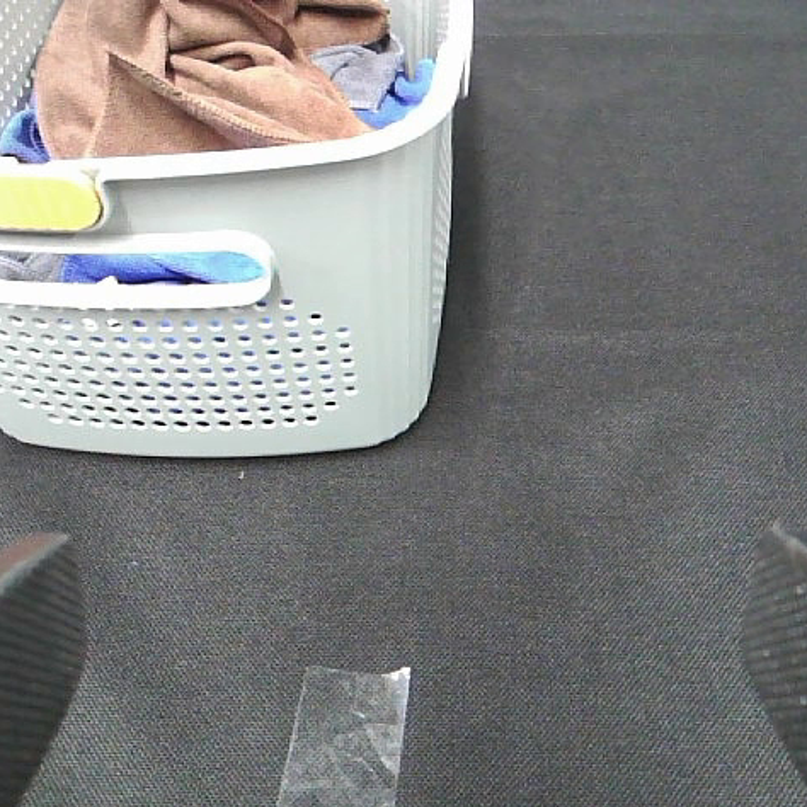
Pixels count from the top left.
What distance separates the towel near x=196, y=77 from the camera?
roughly 48.2 cm

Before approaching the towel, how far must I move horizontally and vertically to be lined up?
left: 11.9 cm; up: 5.8 cm

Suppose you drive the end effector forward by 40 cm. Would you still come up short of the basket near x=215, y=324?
no

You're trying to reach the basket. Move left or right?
left

